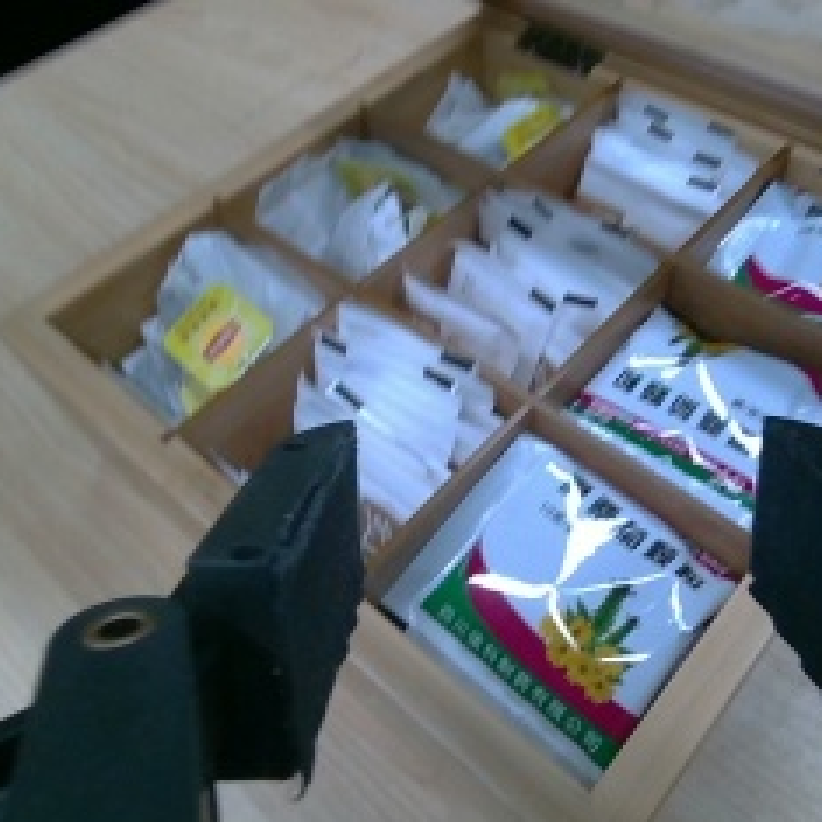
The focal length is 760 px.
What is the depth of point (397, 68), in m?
0.300
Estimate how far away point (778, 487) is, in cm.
9.4
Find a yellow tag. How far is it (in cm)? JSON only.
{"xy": [218, 341], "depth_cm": 23.7}
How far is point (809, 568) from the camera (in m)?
0.086
